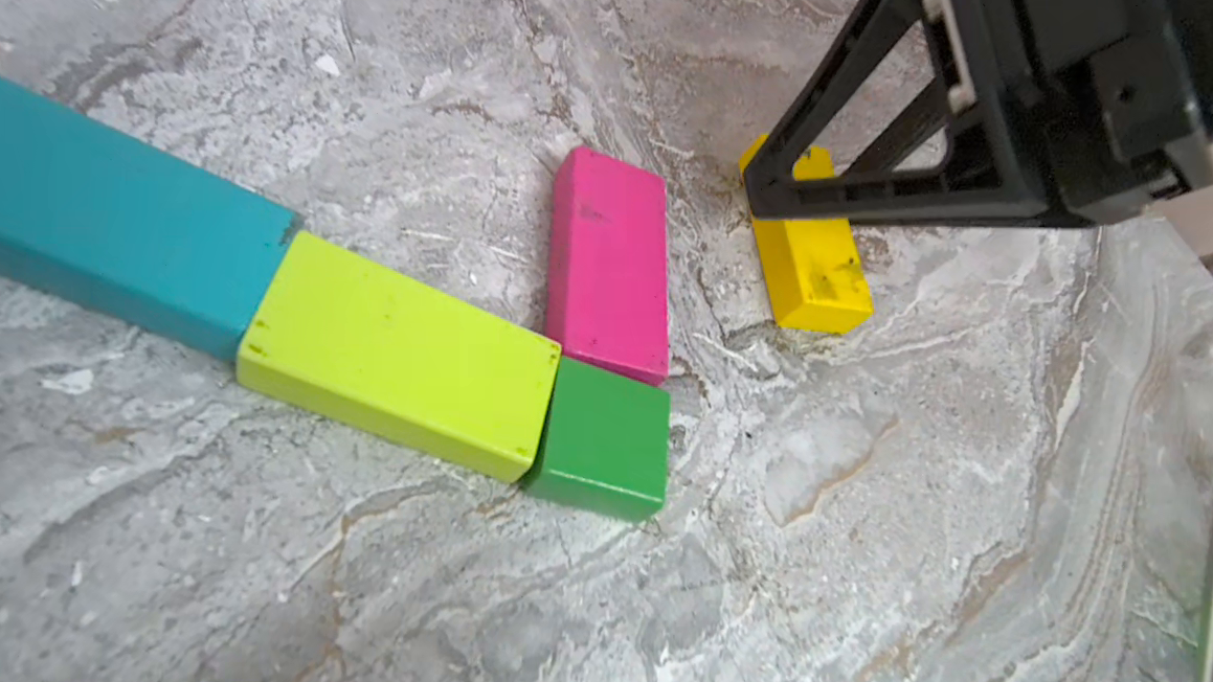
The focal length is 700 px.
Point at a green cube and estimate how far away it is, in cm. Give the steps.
Position in the image: (600, 439)
Endpoints: (587, 509), (629, 379)
Span in pixels = sqrt((629 - 587)^2 + (509 - 379)^2) = 137 px
Physical span ≈ 3.0 cm
Depth = focal length * physical span / span in pixels = 700 * 3.0 / 137 = 15.3 cm
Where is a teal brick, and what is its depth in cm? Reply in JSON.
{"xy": [76, 209], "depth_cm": 12.5}
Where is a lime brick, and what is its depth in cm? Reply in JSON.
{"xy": [401, 356], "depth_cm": 14.2}
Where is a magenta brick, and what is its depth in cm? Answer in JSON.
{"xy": [610, 262], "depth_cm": 17.8}
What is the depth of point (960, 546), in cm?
22.3
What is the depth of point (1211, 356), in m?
0.365
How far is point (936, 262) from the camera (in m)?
0.275
